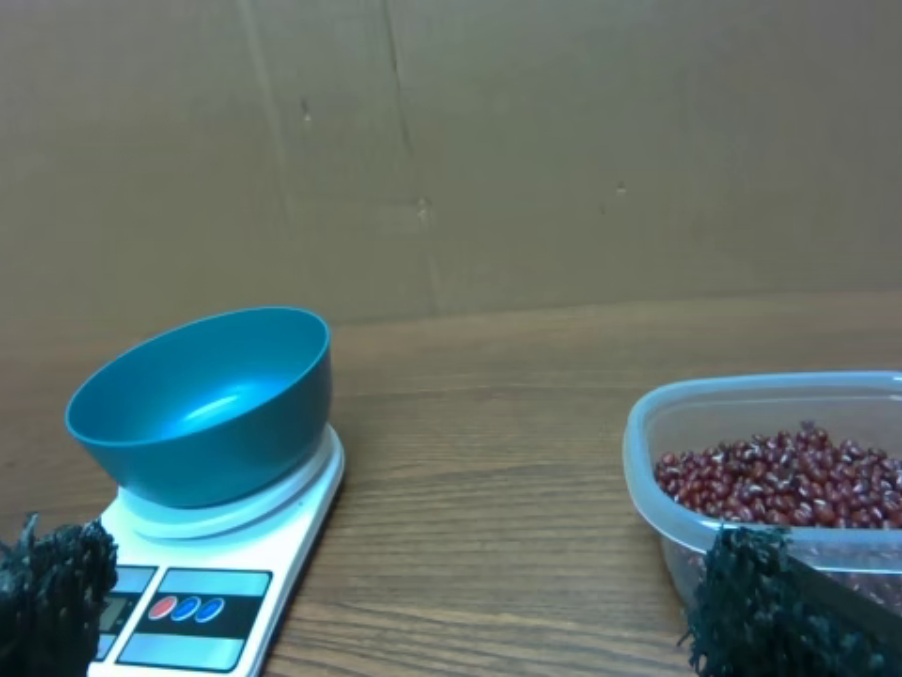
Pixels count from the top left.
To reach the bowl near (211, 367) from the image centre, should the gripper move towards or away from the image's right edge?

away from

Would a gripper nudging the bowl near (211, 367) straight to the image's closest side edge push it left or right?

left

